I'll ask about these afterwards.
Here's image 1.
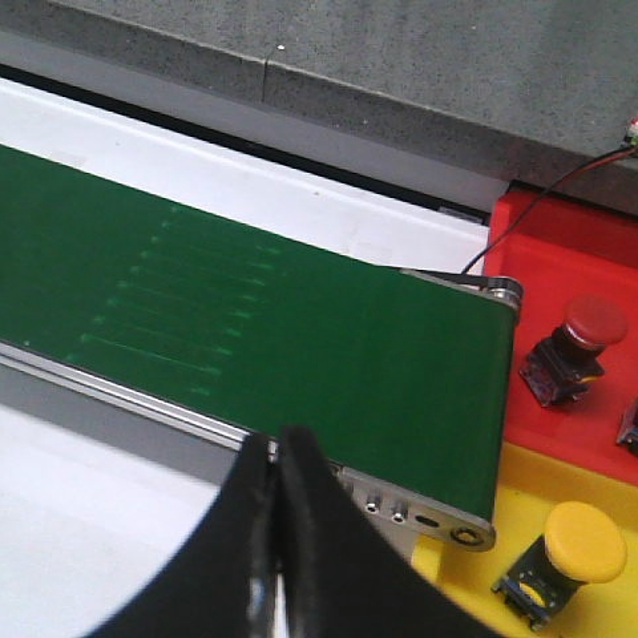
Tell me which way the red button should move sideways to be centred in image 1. left
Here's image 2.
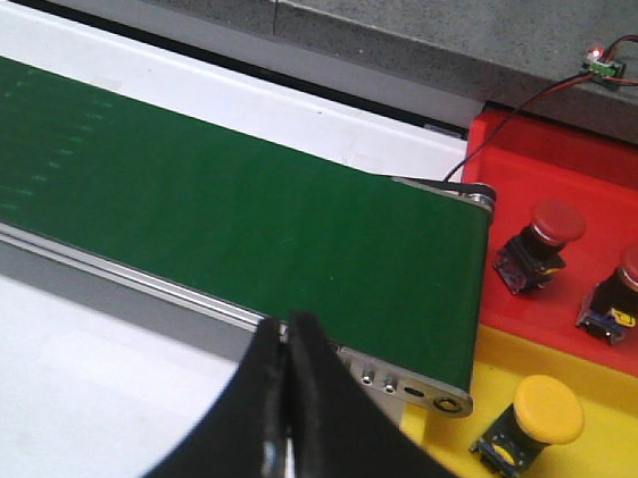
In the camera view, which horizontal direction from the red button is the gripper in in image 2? left
